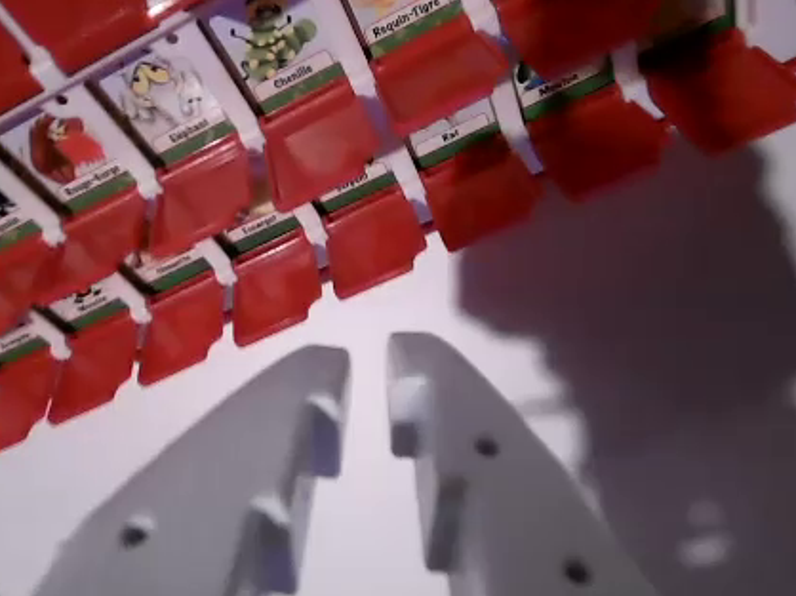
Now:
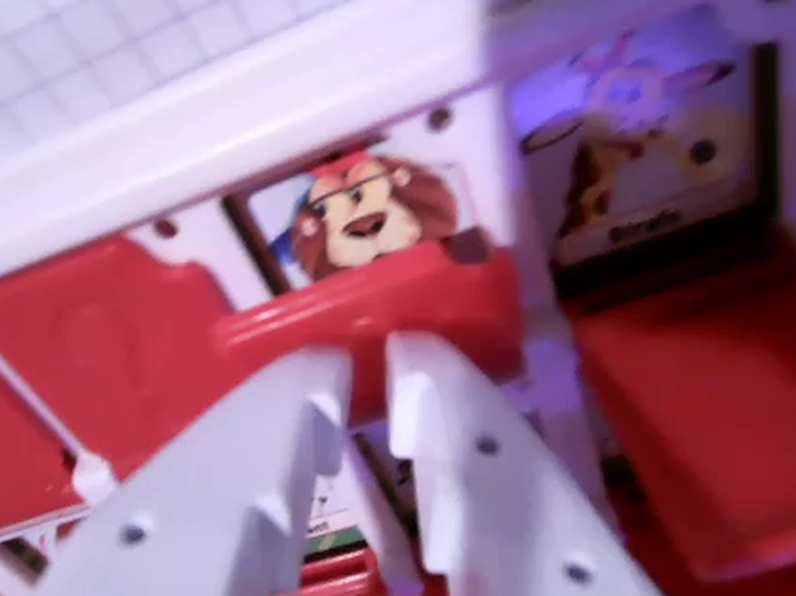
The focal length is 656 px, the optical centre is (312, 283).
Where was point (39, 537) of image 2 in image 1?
[19, 148]
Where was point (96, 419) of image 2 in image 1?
[37, 17]
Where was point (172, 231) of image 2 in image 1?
out of view
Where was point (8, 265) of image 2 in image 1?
out of view
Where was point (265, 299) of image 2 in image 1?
out of view
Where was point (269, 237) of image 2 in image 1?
out of view
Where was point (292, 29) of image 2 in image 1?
out of view
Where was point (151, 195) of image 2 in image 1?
out of view
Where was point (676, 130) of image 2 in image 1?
out of view
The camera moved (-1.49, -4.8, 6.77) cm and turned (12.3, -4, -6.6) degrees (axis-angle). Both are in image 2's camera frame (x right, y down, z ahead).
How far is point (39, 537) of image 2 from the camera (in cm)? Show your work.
Match in image 1: (19, 148)
Lens distortion: small
Without the rotation = (19, 148) rotated by (-12.3, 4, 6.6) degrees = (87, 264)
Parallax in y = 264 - 537 = -273 px
Pixels from centre = 264 - 283 = -19 px
Depth = (focal length * move down - pixels from centre * move ahead) / parallax = (656 * (-4.8) - (-19) * 6.77) / (-273) = (-3148.8 - (-128.63)) / (-273) = -3020.17 / (-273) = 11.1 cm
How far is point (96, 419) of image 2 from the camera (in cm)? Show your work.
Match in image 1: (37, 17)
Lens distortion: small
Without the rotation = (37, 17) rotated by (-12.3, 4, 6.6) degrees = (126, 150)
Parallax in y = 150 - 419 = -269 px
Pixels from centre = 150 - 283 = -133 px
Depth = (focal length * move down - pixels from centre * move ahead) / parallax = (656 * (-4.8) - (-133) * 6.77) / (-269) = (-3148.8 - (-900.41)) / (-269) = -2248.39 / (-269) = 8.4 cm
